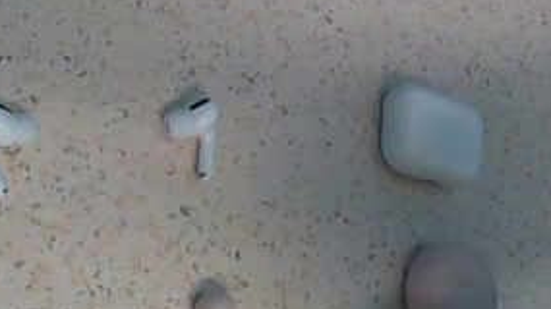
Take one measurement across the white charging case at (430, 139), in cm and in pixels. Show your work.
True size ≈ 4.3 cm
Edges: (419, 179), (443, 95)
Apparent size = √((443 - 419)² + (179 - 95)²) = 87 px
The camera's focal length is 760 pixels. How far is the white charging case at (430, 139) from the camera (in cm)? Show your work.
Distance = focal length · true size / apparent size = 760 · 4.3 / 87 = 37.6 cm
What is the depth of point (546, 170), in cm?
43.0
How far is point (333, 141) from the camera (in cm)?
35.0
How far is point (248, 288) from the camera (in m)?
0.305
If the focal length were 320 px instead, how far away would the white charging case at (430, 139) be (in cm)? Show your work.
Distance = focal length · true size / apparent size = 320 · 4.3 / 87 = 15.8 cm
